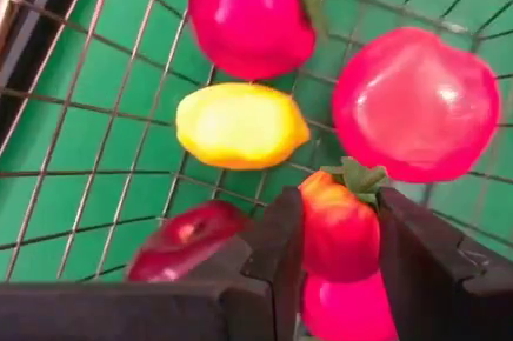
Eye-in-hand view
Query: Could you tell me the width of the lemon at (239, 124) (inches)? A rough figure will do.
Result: 2 in.
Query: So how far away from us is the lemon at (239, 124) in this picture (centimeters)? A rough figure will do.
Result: 19 cm.
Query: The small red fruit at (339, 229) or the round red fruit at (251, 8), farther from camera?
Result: The round red fruit.
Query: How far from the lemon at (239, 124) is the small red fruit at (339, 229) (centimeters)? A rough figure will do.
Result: 11 cm.
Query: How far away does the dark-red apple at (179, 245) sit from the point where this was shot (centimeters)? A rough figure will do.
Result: 18 cm.
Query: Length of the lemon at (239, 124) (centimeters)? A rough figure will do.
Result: 7 cm.
